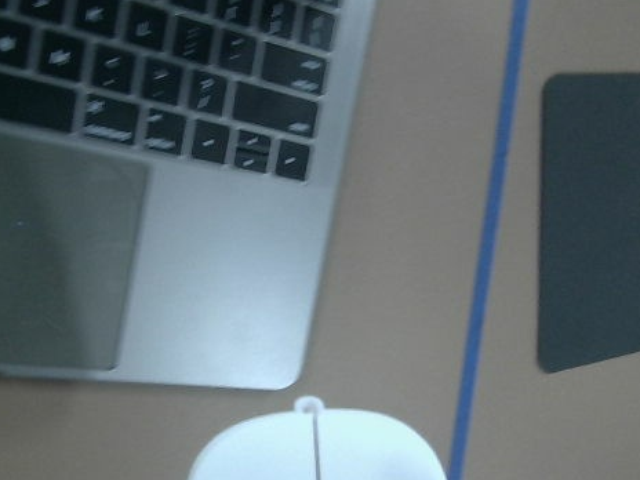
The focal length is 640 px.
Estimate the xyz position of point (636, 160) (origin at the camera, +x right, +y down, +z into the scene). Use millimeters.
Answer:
(182, -45, 387)

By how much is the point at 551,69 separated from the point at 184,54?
0.658ft

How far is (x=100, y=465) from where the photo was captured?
0.265m

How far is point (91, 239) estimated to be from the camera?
0.251m

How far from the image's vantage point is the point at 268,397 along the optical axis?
0.296 meters

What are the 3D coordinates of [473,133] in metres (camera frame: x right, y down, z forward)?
(0.078, -0.054, 0.335)

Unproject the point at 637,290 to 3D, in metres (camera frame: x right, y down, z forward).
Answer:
(0.191, 0.031, 0.398)

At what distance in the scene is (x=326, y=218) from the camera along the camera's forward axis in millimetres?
298

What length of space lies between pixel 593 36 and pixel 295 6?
18.0cm

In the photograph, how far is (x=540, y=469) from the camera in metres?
0.378

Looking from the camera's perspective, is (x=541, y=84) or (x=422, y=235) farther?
(x=541, y=84)

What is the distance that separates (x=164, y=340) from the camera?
10.55 inches

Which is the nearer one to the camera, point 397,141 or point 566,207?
point 397,141

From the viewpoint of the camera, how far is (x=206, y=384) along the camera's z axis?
0.278 meters

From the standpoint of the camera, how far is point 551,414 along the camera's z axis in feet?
1.237

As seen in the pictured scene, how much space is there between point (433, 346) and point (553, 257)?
89 mm

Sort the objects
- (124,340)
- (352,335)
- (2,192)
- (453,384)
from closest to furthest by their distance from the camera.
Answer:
(2,192), (124,340), (352,335), (453,384)

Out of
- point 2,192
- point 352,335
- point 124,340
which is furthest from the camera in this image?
point 352,335

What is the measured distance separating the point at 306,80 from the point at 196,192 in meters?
0.070

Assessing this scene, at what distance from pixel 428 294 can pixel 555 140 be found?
11.1cm

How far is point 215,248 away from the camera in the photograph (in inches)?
10.77

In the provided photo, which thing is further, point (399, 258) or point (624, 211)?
point (624, 211)

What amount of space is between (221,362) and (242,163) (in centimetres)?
8.8
